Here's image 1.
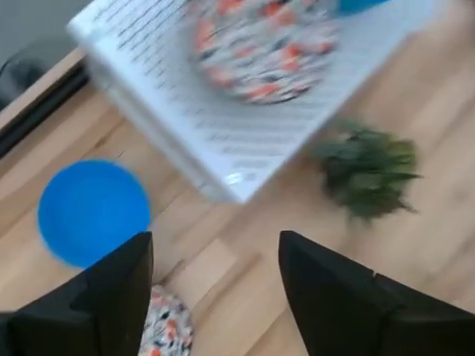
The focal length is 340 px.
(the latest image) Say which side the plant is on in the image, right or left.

right

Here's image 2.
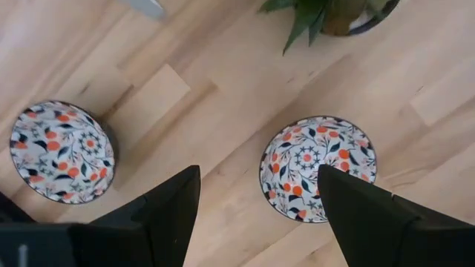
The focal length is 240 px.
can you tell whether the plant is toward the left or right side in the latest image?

right

